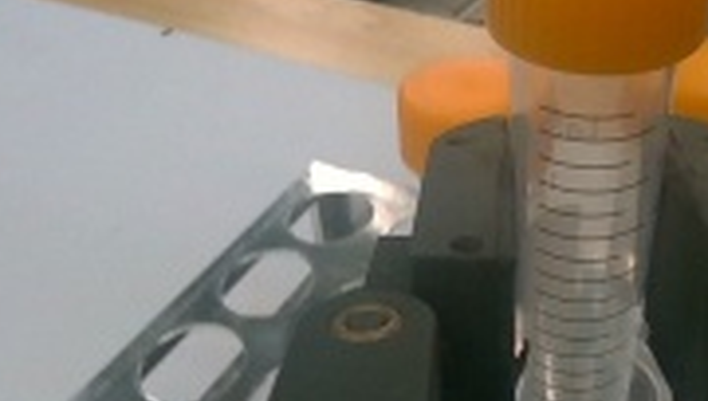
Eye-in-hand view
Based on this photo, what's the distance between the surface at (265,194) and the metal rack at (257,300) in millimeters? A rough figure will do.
146 millimetres
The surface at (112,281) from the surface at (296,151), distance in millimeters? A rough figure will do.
86 millimetres
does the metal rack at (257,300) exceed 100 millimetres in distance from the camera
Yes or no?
yes
